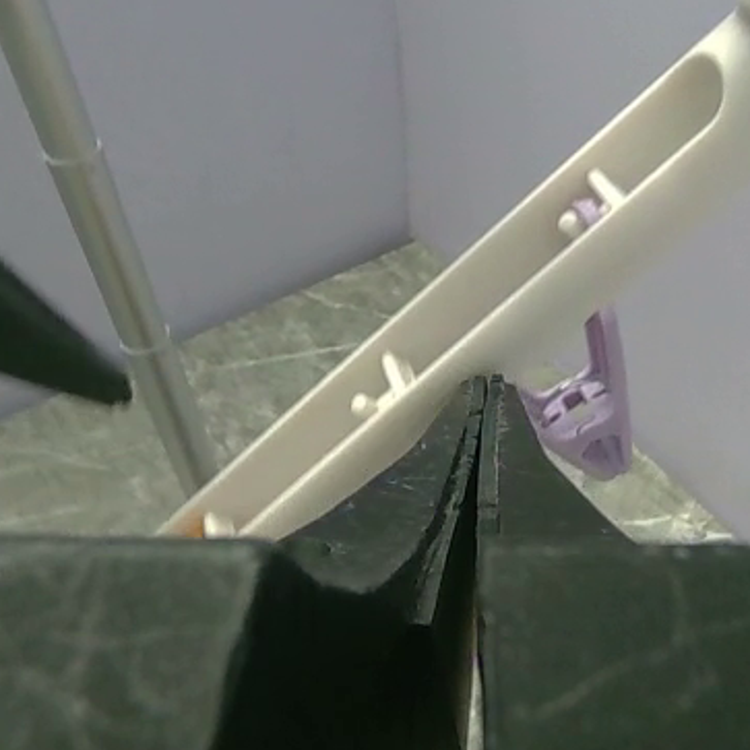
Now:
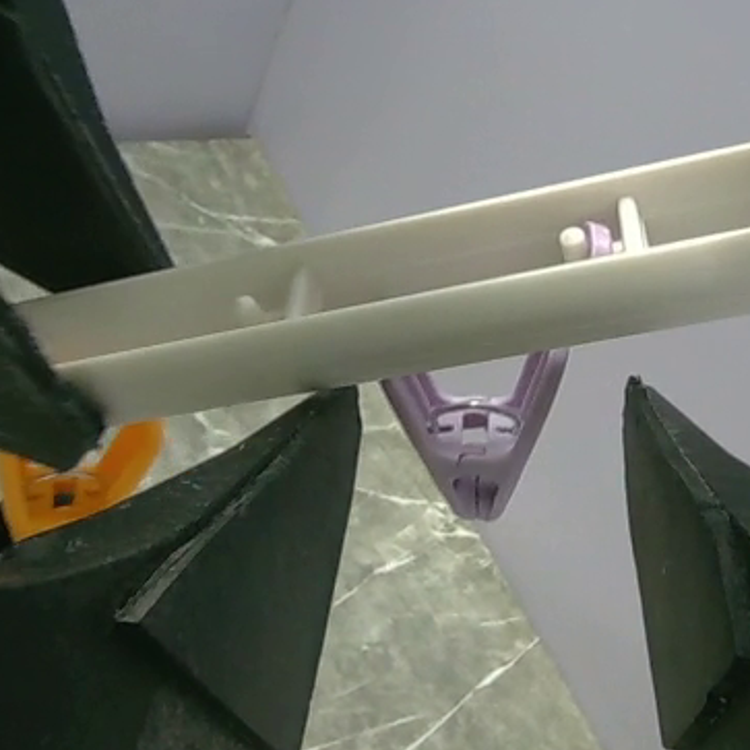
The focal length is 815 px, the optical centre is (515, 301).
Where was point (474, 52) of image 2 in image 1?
[564, 91]
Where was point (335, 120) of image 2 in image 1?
[475, 198]
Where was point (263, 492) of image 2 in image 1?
on the gripper
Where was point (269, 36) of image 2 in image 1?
[398, 148]
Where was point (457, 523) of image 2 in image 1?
[706, 528]
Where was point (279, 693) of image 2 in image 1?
on the gripper
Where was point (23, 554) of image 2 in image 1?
on the gripper
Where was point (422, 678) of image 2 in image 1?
hidden
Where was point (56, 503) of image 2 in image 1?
hidden
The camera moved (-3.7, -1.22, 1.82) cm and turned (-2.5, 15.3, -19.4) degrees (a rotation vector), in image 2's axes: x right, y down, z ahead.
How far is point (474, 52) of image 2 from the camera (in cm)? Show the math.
Same point in image 1: (564, 91)
Lens distortion: small
Without the rotation = (564, 91) rotated by (2.5, -15.3, 19.4) degrees = (423, 43)
Parallax in x = 423 - 474 = -51 px
Pixels from centre = 423 - 515 = -92 px
Depth = (focal length * move right - pixels from centre * move ahead) / parallax = (815 * (-3.7) - (-92) * 1.82) / (-51) = (-3015.5 - (-167.44)) / (-51) = -2848.06 / (-51) = 55.8 cm
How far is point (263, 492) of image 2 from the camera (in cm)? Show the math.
Same point in image 1: it moves with the camera, so can't triangulate
Depth ≈ 9.6 cm
